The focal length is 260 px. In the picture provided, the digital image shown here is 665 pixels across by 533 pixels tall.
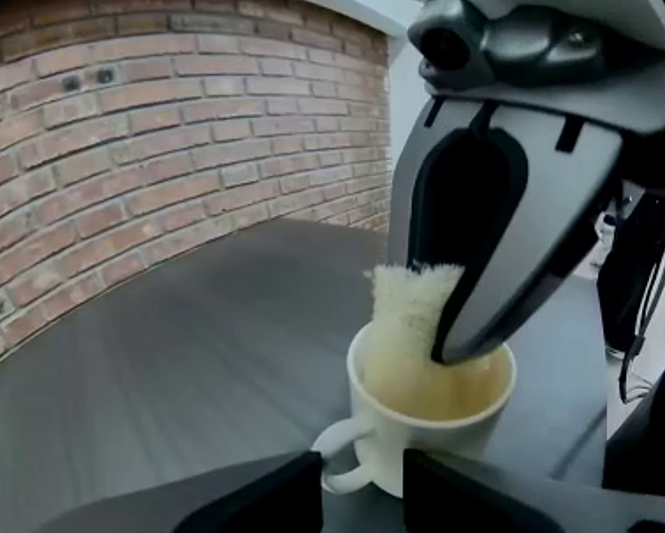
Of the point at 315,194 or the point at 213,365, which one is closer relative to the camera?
the point at 213,365

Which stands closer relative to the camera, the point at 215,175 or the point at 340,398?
the point at 340,398

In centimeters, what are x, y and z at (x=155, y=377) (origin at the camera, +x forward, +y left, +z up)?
(26.4, 20.8, -11.7)

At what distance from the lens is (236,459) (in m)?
0.17

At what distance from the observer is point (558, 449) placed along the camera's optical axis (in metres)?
0.13

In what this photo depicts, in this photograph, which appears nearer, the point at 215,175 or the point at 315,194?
the point at 215,175

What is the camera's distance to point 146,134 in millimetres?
582

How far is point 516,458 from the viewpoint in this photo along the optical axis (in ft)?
0.43

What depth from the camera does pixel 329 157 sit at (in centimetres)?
103.8

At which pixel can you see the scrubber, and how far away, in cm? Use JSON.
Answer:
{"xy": [405, 296], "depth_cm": 10.7}

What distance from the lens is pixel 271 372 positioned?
25.4cm

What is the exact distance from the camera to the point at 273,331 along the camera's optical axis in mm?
319

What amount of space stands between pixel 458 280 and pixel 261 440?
0.623ft

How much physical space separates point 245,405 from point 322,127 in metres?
1.00

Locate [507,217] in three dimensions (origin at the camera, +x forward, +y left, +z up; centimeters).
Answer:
(8.0, -5.8, 1.9)

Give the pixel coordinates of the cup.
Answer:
(419, 414)

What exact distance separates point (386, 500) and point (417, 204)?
176mm

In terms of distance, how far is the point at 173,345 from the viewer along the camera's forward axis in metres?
0.32

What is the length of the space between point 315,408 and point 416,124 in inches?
8.49
